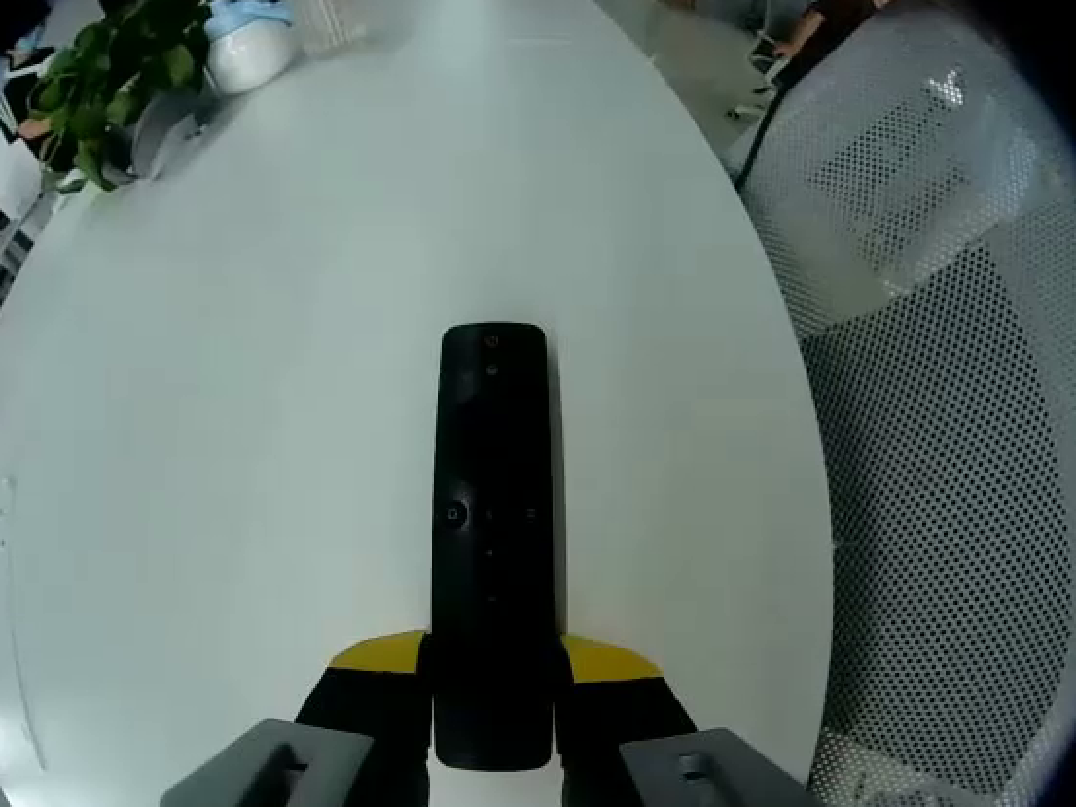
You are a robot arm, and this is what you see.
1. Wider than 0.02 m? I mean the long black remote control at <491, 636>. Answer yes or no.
yes
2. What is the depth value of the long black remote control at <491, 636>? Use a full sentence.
In this image, the depth of the long black remote control at <491, 636> is roughly 0.107 m.
